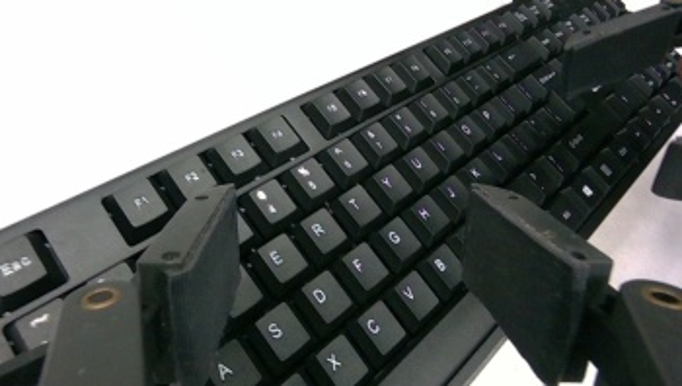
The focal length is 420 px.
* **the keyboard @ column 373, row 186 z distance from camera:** 16.9 centimetres.
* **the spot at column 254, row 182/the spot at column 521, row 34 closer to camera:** The spot at column 254, row 182.
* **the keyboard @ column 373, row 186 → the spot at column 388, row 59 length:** 7.8 centimetres.
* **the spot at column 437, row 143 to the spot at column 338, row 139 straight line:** 4.7 centimetres.
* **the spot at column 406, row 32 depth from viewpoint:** 25.9 centimetres.
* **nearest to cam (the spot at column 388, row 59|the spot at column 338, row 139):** The spot at column 338, row 139.
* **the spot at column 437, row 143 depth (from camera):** 19.1 centimetres.
